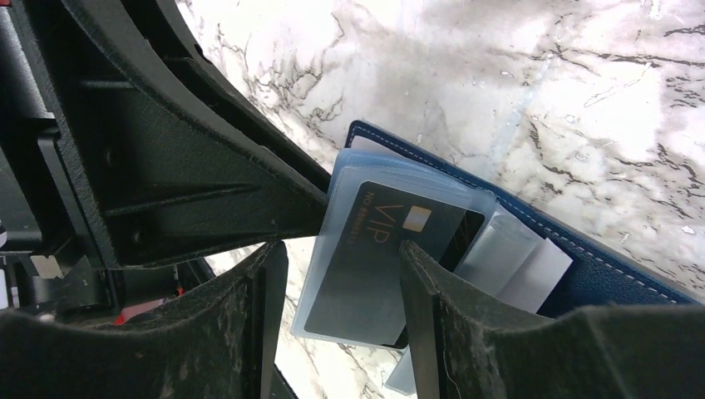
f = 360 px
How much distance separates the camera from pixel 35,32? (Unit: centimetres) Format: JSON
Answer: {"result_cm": 8.5}
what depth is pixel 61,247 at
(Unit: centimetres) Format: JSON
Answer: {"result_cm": 11.0}
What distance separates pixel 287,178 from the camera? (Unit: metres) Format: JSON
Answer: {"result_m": 0.129}
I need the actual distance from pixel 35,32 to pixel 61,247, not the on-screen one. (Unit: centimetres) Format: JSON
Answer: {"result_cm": 6.1}
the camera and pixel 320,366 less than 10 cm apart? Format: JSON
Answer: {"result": false}
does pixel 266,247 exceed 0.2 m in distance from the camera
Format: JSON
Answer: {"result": false}
